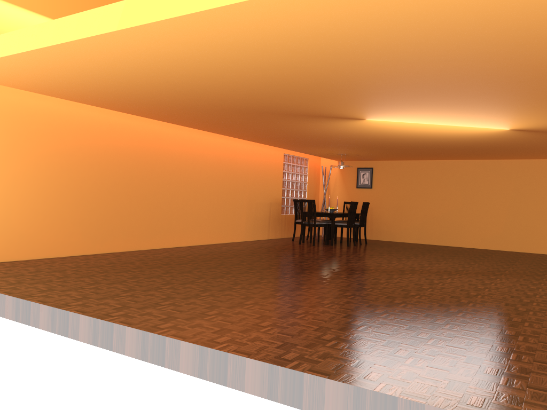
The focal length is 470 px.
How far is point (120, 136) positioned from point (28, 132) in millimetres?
1229

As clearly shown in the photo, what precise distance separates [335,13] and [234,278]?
274 cm

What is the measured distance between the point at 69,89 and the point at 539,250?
813 cm

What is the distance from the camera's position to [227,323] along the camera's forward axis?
287cm

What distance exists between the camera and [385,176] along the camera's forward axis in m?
10.1

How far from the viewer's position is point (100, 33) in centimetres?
286

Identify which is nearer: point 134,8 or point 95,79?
point 134,8

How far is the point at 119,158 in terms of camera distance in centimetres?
610

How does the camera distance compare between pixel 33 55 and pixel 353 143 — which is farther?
pixel 353 143

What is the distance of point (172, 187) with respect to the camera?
6926 millimetres

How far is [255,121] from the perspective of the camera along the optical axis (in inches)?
228

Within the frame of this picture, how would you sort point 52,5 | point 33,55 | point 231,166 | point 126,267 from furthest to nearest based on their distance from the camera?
point 231,166 > point 52,5 > point 126,267 > point 33,55

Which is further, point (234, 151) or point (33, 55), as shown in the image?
point (234, 151)

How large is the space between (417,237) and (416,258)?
292cm

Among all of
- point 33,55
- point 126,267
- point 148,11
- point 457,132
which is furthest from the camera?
point 457,132

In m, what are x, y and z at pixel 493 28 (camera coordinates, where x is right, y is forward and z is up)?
(1.17, 2.51, 0.93)

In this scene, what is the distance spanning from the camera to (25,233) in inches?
200

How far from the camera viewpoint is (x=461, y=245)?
9296mm

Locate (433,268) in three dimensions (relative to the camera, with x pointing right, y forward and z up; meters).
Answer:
(1.99, 5.89, -0.79)

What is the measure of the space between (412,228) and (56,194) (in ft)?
22.8

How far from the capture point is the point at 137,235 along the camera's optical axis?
21.0ft

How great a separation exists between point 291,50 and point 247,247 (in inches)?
184

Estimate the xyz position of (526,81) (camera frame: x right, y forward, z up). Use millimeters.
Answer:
(1874, 3510, 912)
